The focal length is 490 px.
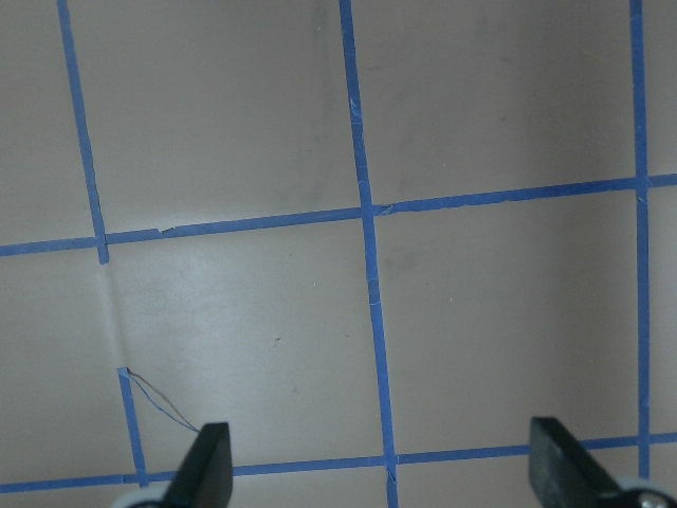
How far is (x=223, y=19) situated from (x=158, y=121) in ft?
0.340

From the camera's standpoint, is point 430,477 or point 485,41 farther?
point 430,477

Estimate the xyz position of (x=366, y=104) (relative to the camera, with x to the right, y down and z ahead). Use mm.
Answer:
(22, -129, 423)

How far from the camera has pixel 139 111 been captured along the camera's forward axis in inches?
17.01

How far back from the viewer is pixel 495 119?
420 millimetres

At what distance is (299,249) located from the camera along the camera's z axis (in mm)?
445

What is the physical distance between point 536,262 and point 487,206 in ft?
0.222

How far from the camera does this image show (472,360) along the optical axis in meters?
0.454

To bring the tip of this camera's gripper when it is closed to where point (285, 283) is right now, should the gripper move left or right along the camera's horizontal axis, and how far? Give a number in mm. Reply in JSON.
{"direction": "left", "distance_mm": 63}

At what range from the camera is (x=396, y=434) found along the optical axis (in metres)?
0.469

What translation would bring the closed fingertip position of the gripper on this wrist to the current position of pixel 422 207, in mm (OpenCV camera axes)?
(61, -98, 275)

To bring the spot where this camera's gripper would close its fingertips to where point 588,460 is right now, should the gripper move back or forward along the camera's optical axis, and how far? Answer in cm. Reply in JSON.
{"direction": "back", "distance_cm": 4.3}

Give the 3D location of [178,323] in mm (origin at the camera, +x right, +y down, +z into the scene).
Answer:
(-152, 65, 460)

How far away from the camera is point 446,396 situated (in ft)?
1.511

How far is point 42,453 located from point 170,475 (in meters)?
0.131

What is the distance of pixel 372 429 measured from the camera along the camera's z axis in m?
0.469

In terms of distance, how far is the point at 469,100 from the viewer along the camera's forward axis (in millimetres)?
419

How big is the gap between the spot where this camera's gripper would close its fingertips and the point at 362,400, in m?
0.315

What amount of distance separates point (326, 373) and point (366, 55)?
0.286 meters

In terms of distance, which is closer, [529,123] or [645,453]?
[529,123]

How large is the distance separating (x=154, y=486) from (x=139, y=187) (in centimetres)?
29.3

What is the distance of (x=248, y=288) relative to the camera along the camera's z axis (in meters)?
0.452

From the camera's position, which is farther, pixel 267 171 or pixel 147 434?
pixel 147 434

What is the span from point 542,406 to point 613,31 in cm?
33.4

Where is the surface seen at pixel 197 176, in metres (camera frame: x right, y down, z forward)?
(-0.128, -0.069, 0.439)
